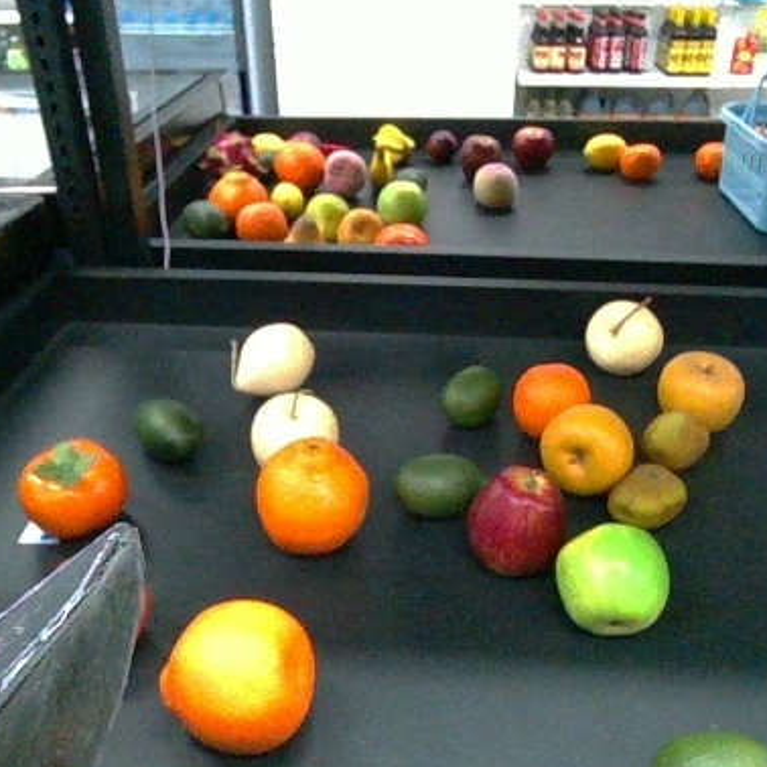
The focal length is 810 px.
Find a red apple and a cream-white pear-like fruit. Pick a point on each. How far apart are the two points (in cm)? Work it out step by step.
Red apple: at (516, 518), depth ≈ 64.7 cm
Cream-white pear-like fruit: at (272, 362), depth ≈ 88.6 cm
Gap across the image ≈ 26.5 cm
Depth gap = 88.6 − 64.7 = 23.9 cm
Distance = √(gap across the image² + depth gap²) = √(26.5² + 23.9²) = 35.7 cm
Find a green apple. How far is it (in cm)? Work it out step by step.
Location: (611, 571)
Edges: (556, 579), (668, 579)
Span in the image = 668 − 556 = 112 px
Real span ≈ 8.2 cm
Distance = focal length × real span ÷ span in the image = 810 × 8.2 ÷ 112 = 59.3 cm
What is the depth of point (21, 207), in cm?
100.8
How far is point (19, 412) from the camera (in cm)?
89.1
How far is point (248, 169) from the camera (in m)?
1.539
